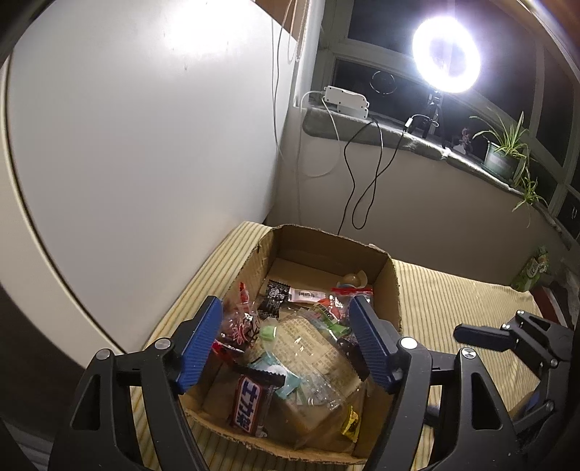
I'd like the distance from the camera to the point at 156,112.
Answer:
Approx. 5.7 in
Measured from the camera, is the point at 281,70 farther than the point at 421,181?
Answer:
No
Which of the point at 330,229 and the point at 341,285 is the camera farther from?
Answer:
The point at 330,229
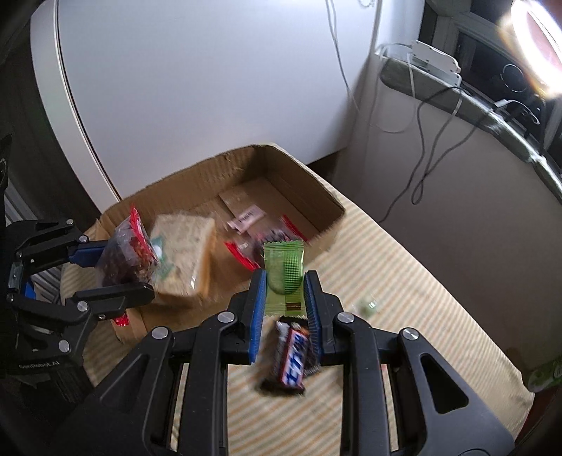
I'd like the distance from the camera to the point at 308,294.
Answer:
Approx. 3.9 in
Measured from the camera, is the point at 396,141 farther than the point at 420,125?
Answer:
Yes
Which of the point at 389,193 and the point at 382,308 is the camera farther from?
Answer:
The point at 389,193
